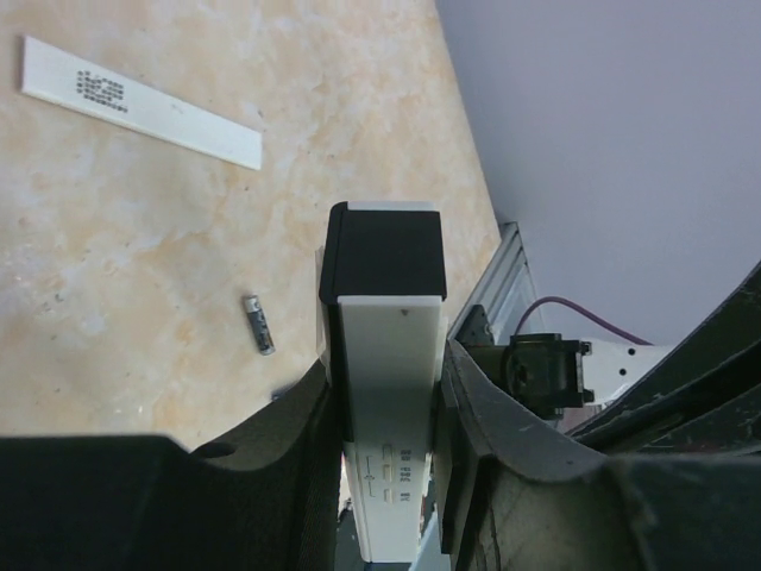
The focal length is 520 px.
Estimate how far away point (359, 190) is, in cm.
47.7
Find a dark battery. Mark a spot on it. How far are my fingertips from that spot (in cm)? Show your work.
Where the fingertips would meet: at (396, 352), depth ≈ 14.9 cm
Dark battery: at (256, 315), depth ≈ 35.1 cm
Forward = object depth - fingertip depth = 35.1 - 14.9 = 20.2 cm
Right of the fingertips ≈ -9.5 cm
Down from the fingertips ≈ 0.1 cm
Total distance = √(forward² + right² + down²) = √(20.2² + (-9.5)² + 0.1²) = 22.3 cm
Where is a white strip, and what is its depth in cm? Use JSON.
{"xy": [74, 83], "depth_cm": 26.1}
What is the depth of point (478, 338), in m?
0.657
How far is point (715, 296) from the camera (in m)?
0.744
